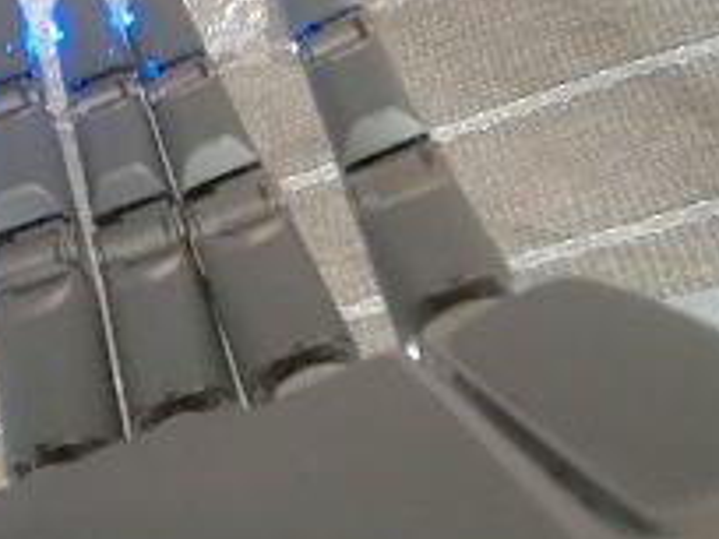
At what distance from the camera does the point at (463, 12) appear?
Approx. 66.8 centimetres.
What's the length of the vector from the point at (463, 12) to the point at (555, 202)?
Approx. 15.4 centimetres.
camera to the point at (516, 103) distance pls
Approx. 67.9 centimetres.
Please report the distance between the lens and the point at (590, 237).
Approx. 69.3 centimetres.
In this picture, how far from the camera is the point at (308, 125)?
Approx. 66.5 centimetres.
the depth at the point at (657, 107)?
Approx. 68.8 centimetres.
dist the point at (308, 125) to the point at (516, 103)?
Approx. 15.8 centimetres.
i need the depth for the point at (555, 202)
Approx. 68.8 centimetres.
